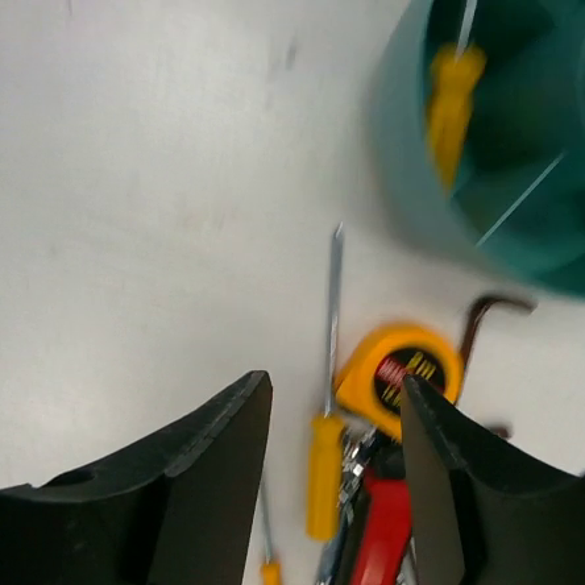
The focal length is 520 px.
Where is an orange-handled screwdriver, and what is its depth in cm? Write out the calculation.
Location: (453, 91)
Edges: (432, 88), (472, 98)
Size in the image = sqrt((472 - 432)^2 + (98 - 88)^2) = 41 px
Physical size: about 1.5 cm
Distance from the camera = focal length * physical size / size in the image = 520 * 1.5 / 41 = 19.0 cm
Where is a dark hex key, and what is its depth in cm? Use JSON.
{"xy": [473, 320], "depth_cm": 27.9}
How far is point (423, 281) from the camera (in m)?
0.272
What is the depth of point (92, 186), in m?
0.233
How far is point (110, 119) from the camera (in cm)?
23.0
